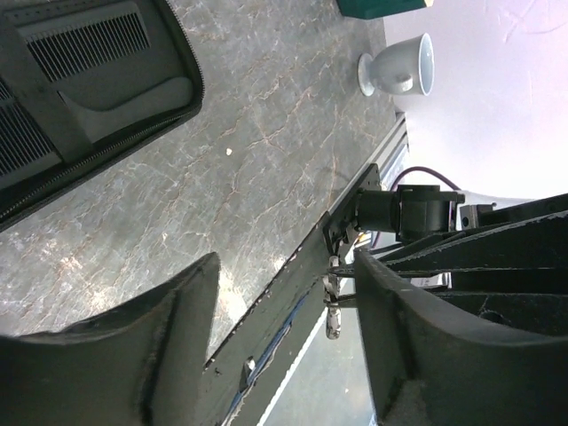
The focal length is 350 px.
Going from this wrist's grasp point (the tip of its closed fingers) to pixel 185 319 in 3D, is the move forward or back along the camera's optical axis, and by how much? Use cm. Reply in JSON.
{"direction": "back", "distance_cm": 5.2}

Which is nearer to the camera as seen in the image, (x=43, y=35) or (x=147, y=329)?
(x=147, y=329)

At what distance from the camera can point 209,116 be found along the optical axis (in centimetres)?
29.4

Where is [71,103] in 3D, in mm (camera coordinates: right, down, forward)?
(-122, -62, 193)

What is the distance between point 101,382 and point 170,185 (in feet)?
0.735

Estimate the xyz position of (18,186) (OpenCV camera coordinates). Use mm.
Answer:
(-137, -14, 173)

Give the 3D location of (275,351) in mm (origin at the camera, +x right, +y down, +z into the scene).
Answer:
(-15, 156, 393)

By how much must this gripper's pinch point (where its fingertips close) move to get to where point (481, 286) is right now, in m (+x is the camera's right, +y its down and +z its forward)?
(0.090, 0.014, 0.009)

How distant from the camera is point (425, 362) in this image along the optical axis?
0.067 m

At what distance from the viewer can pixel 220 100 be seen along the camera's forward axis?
0.303 m

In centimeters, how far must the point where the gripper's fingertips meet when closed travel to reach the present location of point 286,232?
25.1

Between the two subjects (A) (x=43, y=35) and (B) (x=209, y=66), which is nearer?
(A) (x=43, y=35)

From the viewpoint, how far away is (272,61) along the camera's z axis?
0.358m

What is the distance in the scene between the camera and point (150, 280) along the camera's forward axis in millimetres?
257

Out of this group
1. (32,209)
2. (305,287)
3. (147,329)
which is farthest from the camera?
(305,287)

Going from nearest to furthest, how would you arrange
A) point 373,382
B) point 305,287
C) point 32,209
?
point 373,382 → point 32,209 → point 305,287

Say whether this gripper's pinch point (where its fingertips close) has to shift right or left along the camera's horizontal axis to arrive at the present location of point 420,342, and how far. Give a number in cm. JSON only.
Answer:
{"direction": "right", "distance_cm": 2.8}

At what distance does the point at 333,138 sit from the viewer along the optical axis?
1.577 ft

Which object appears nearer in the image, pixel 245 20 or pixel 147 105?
pixel 147 105

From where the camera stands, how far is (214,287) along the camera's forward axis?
13.5 cm

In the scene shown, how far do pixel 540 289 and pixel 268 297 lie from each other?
0.272 metres

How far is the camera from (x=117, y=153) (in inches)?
8.51

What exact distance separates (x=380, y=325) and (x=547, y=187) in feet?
2.504

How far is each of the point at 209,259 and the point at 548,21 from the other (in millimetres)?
674

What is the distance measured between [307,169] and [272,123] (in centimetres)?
8.6

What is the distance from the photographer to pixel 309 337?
1.491 ft

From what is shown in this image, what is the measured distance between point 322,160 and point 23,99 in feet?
1.110
